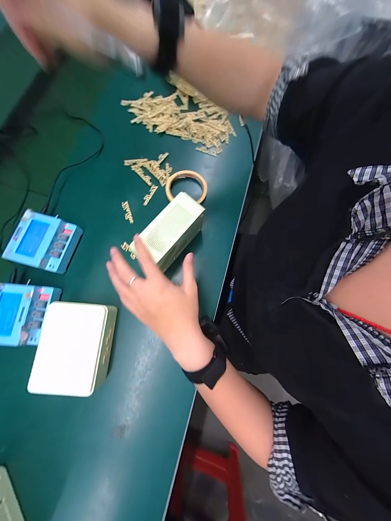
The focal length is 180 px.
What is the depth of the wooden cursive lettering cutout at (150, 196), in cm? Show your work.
Endpoints: (155, 185), (143, 204)
Physical size ≈ 5.4 cm
Size in the image = √((155 - 143)² + (204 - 185)²) = 22 px
Distance = focal length · physical size / size in the image = 180 · 5.4 / 22 = 44.2 cm
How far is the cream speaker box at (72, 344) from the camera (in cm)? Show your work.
Endpoints: (78, 302), (63, 396)
Physical size ≈ 17.1 cm
Size in the image = √((78 - 63)² + (396 - 302)²) = 95 px
Distance = focal length · physical size / size in the image = 180 · 17.1 / 95 = 32.4 cm
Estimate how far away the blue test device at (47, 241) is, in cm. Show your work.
Endpoints: (14, 231), (72, 256)
Physical size ≈ 13.0 cm
Size in the image = √((72 - 14)² + (256 - 231)²) = 63 px
Distance = focal length · physical size / size in the image = 180 · 13.0 / 63 = 37.1 cm
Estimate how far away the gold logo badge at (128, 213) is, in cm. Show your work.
Endpoints: (124, 201), (130, 223)
Physical size ≈ 5.3 cm
Size in the image = √((130 - 124)² + (223 - 201)²) = 23 px
Distance = focal length · physical size / size in the image = 180 · 5.3 / 23 = 41.5 cm
